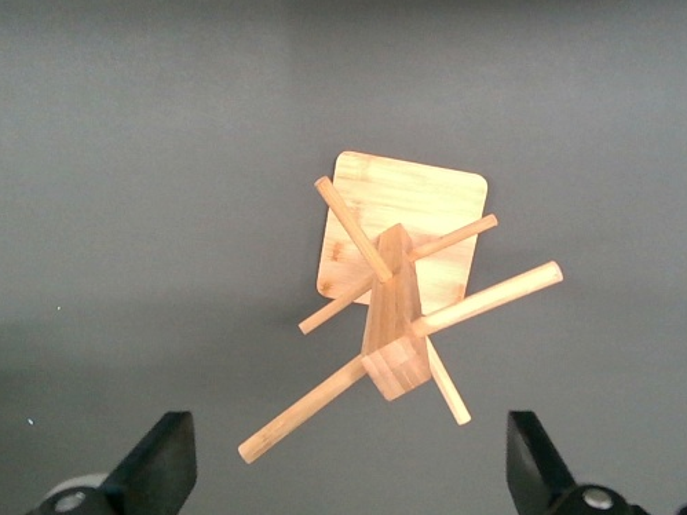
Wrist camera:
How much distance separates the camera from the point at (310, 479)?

0.651 m

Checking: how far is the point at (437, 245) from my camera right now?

0.420 m

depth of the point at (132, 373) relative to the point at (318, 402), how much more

0.366 m

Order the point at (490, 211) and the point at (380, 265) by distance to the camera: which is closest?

the point at (380, 265)

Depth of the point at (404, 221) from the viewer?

0.576 m

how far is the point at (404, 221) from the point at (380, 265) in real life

0.221 m

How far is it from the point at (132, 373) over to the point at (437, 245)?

0.419 m

